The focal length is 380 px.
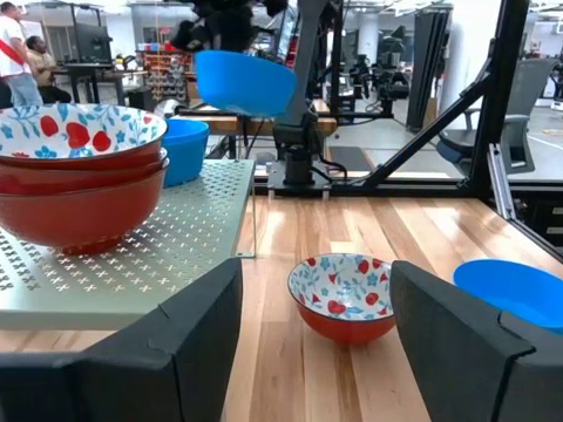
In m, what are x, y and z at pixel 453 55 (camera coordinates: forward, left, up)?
(3.550, -1.625, 1.468)

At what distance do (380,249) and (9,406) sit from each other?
551mm

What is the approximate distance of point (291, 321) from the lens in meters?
0.406

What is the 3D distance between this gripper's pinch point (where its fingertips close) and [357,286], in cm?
32.7

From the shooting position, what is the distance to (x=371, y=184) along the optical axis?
75.2 centimetres

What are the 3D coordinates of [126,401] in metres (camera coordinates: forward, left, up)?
(0.043, 0.017, -0.021)

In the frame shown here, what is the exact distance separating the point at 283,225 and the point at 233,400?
13.95 inches

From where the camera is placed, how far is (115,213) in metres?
0.232

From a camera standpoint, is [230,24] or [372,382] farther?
[230,24]

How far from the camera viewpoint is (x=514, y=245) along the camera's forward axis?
56.3cm

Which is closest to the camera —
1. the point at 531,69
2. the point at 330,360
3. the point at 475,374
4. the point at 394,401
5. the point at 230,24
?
the point at 475,374

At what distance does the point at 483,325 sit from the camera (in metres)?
0.068

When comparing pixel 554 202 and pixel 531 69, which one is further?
pixel 531 69

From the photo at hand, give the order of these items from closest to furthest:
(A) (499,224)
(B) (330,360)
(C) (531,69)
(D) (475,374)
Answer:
(D) (475,374), (B) (330,360), (A) (499,224), (C) (531,69)

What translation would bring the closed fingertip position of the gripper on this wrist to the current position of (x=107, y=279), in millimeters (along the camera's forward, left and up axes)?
(120, 117, -21)

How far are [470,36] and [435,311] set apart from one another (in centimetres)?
405.3

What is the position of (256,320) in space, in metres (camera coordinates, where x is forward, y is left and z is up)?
(0.409, 0.027, -0.118)

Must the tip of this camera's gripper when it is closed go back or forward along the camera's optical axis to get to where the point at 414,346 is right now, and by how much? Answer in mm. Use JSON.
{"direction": "back", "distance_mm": 19}

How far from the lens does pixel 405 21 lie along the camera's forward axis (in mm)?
4216

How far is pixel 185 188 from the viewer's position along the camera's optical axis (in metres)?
0.394

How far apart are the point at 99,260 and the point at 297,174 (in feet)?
1.775

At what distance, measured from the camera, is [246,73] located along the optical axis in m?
0.388

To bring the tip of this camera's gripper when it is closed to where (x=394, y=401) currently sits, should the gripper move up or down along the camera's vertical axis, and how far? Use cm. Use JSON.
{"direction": "down", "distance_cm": 13.7}

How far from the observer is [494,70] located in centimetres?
65.4

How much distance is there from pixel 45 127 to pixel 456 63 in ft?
12.927

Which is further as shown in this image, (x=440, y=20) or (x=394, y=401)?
(x=440, y=20)

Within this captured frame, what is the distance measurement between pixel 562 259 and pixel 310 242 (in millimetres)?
357
